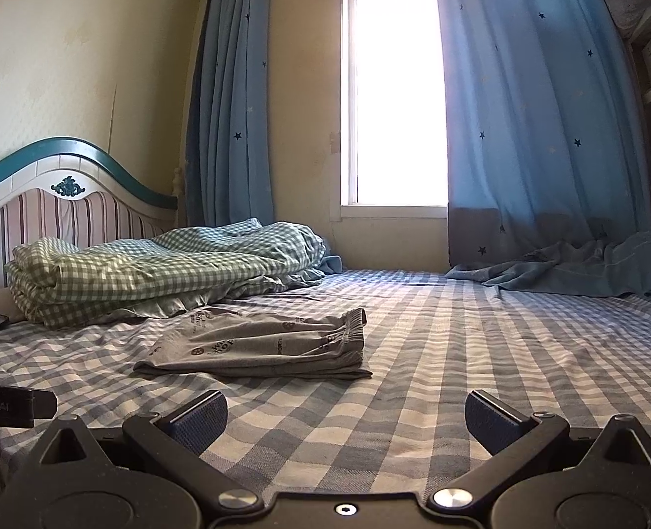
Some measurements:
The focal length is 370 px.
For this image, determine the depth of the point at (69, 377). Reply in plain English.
That's 34 cm.
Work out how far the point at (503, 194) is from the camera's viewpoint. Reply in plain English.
That's 142 cm.
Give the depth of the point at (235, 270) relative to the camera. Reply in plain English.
Roughly 92 cm.
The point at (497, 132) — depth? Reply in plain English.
It's 140 cm away.
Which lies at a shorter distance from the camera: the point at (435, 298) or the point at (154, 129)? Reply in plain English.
That's the point at (435, 298).
